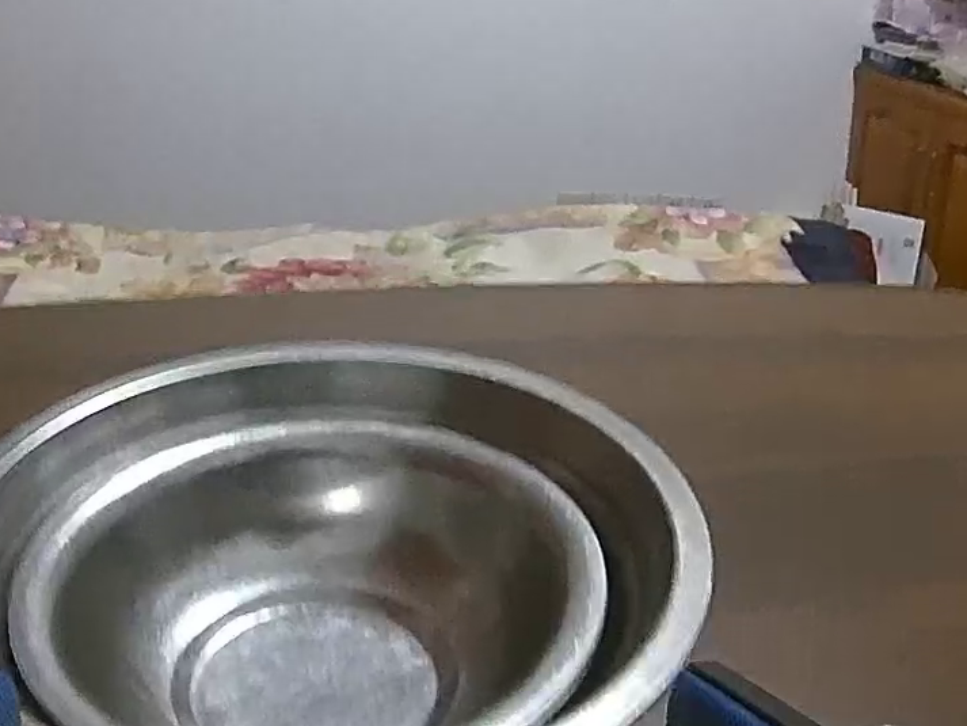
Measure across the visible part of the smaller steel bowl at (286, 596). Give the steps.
Real size: about 13.8 cm
Edges: (10, 595), (606, 595)
Size in the image = 606 - 10 = 596 px
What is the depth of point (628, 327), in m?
0.52
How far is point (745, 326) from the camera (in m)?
0.52
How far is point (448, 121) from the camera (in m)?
2.26
